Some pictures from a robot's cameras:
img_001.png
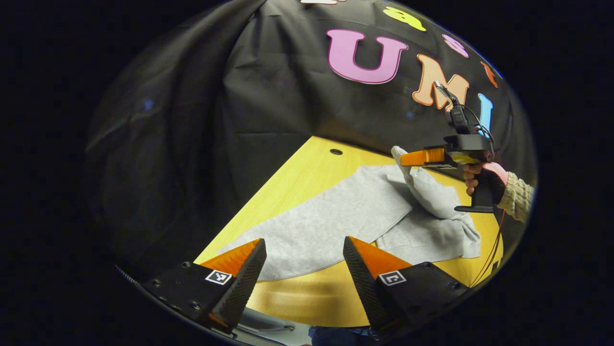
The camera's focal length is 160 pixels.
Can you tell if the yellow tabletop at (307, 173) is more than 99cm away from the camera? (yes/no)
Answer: no
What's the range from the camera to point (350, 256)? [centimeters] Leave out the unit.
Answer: 11.9
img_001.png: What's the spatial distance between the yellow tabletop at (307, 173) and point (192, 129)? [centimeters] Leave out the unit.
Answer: 41.3
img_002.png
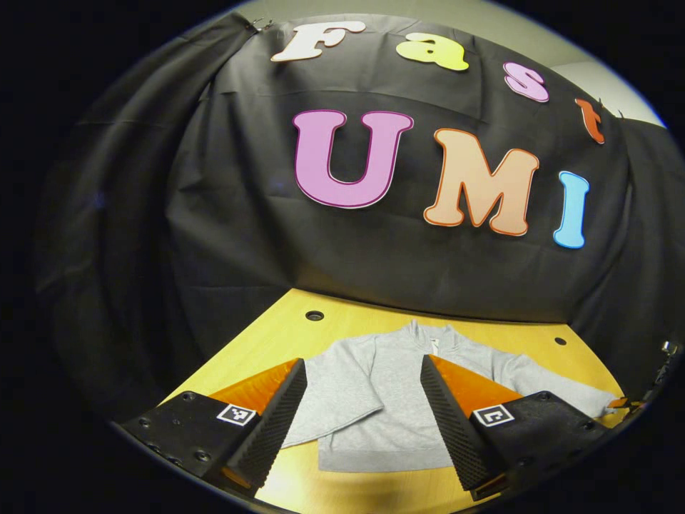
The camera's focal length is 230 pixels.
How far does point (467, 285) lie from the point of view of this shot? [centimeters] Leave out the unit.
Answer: 59.1
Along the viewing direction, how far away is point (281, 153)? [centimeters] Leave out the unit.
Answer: 56.6
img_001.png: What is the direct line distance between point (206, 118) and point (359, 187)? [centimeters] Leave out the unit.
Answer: 57.3
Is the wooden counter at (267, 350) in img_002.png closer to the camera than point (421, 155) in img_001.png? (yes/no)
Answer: no
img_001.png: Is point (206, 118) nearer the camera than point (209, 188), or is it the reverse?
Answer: point (206, 118)
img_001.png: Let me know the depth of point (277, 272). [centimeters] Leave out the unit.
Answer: 18.2
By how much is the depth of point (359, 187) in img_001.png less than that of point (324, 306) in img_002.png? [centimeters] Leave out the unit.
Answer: 26.3
